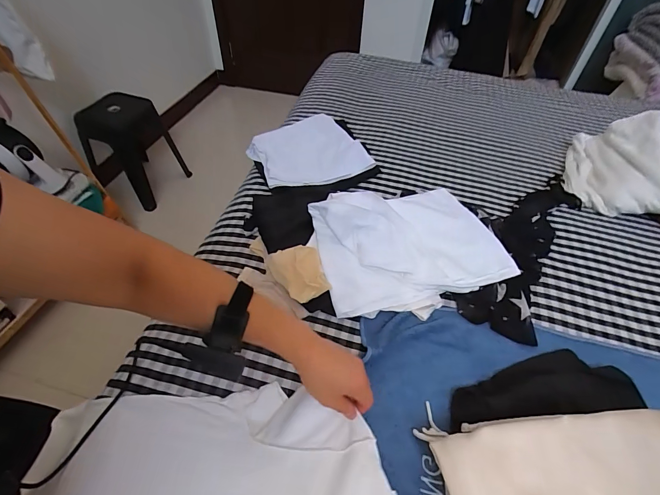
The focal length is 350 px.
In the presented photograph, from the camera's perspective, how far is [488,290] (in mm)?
630

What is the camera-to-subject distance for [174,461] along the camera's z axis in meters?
0.419

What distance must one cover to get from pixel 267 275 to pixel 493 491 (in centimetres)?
44.1

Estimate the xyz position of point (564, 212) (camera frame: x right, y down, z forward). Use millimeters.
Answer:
(541, -82, 797)

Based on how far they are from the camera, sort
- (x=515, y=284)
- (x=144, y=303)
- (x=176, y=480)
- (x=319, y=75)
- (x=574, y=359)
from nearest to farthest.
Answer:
(x=144, y=303), (x=176, y=480), (x=574, y=359), (x=515, y=284), (x=319, y=75)

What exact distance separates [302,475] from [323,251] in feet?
1.106

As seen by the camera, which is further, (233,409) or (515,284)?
(515,284)

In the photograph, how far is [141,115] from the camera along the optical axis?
1.529m

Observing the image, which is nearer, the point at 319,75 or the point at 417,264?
the point at 417,264

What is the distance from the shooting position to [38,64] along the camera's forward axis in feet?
3.492

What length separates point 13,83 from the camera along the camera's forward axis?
3.797 feet

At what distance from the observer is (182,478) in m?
0.405

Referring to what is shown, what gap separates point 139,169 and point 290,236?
1282 millimetres

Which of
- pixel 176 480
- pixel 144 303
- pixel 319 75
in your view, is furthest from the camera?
pixel 319 75

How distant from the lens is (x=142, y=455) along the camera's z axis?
43.1 centimetres

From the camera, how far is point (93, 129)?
1.485 meters

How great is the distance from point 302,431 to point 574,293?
55.6cm

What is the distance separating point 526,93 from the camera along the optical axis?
1287mm

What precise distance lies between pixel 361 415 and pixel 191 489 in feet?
0.705

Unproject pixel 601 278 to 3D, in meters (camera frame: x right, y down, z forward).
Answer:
(0.539, 0.061, 0.686)

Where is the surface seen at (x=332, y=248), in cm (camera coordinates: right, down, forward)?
(0.5, 0.1, 61.6)

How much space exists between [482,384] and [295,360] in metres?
0.302

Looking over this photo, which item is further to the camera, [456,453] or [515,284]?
[515,284]
